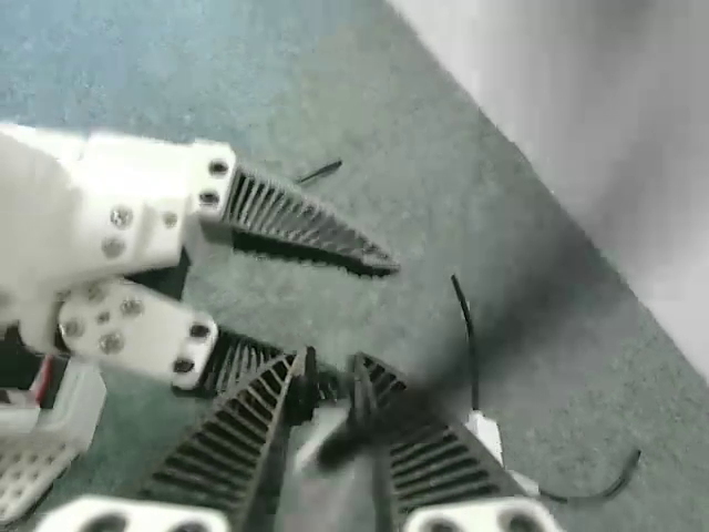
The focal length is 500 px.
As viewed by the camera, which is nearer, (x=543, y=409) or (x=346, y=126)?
(x=543, y=409)

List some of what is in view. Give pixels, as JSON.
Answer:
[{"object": "blurred whitish plug", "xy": [319, 441]}]

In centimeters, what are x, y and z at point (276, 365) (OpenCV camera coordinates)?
(-2.0, 2.2, 11.3)

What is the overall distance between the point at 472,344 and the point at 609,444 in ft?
0.461

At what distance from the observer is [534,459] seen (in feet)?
1.300

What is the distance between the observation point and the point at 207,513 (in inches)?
2.73

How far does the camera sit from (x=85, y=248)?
0.124m

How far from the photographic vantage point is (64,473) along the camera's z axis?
301mm

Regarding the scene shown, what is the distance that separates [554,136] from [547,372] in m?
0.269

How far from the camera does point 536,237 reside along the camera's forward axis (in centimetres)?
53.1

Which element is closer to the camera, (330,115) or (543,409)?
(543,409)

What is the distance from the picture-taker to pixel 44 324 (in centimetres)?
12.6

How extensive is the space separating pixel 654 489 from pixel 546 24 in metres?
0.454

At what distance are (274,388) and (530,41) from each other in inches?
21.81

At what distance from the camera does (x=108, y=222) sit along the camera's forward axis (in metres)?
0.127

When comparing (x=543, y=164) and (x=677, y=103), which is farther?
(x=543, y=164)

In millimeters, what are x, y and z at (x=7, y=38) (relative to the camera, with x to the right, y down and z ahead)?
(-338, -215, 466)

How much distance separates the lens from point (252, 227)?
0.158 metres
